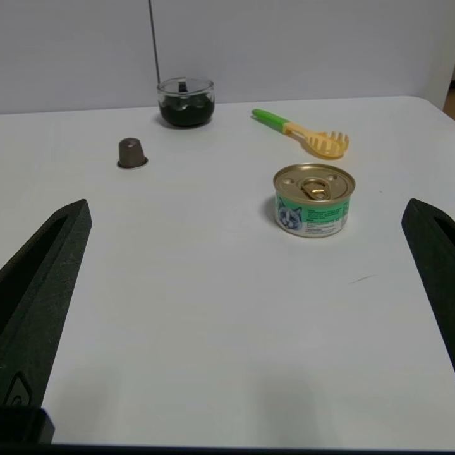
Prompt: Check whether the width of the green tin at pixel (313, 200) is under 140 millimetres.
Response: yes

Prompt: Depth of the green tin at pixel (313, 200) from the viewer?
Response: The camera is 341 millimetres from the green tin at pixel (313, 200).

